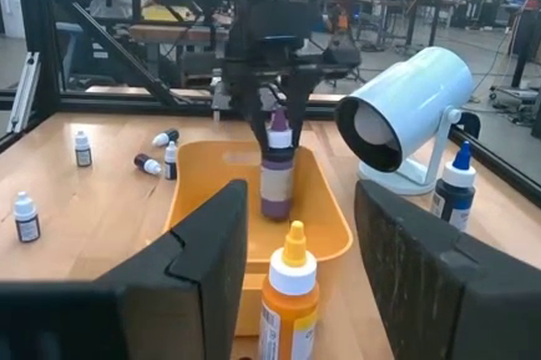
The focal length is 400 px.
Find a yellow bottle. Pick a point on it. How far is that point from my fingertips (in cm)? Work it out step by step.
Where the fingertips would meet: pixel (307, 203), depth ~ 10.9 cm
Yellow bottle: pixel (289, 290), depth ~ 22.7 cm
Forward = object depth - fingertip depth = 22.7 - 10.9 = 11.8 cm
Right of the fingertips ~ 0.1 cm
Down from the fingertips ~ 7.0 cm
Straight-line distance = sqrt(forward**2 + right**2 + down**2) = sqrt(11.8**2 + 0.1**2 + 7.0**2) = 13.7 cm
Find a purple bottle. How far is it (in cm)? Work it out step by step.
Position in the image: (278, 158)
Edge pixels: (274, 218), (280, 107)
Apparent size = sqrt((280 - 274)**2 + (218 - 107)**2) = 111 px
Actual size ~ 12.1 cm
Depth = focal length * actual size / apparent size = 400 * 12.1 / 111 = 43.6 cm
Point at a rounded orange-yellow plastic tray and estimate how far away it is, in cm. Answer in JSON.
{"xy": [215, 162], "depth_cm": 44.5}
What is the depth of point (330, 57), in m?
0.404
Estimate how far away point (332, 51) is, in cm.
40.1
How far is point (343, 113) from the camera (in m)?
0.527
